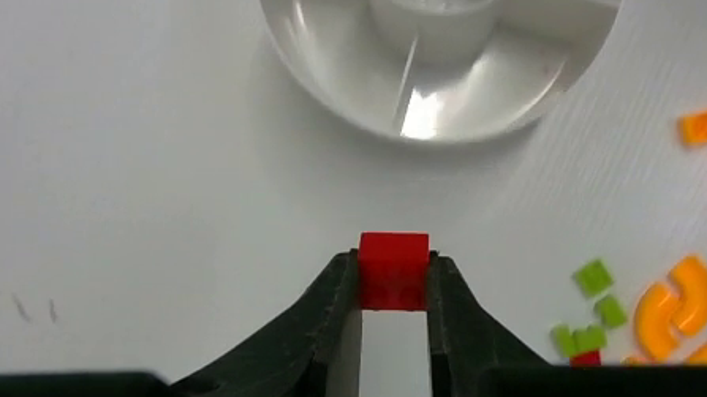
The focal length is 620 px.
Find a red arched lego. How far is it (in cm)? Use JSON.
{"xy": [394, 260], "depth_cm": 13.5}
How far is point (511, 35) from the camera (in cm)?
31.5
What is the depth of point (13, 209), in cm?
33.1
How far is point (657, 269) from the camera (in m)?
0.335
